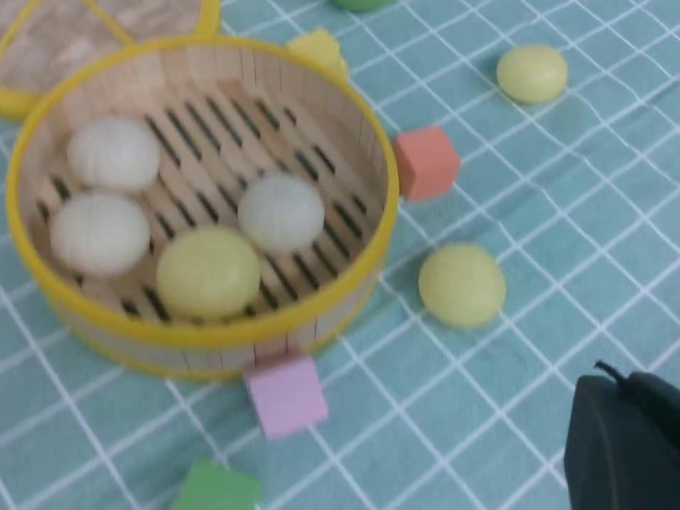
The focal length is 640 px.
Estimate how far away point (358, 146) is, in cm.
43.7
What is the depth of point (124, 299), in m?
0.366
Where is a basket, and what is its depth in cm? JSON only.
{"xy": [207, 338], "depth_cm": 32.3}
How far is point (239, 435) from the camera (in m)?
0.356
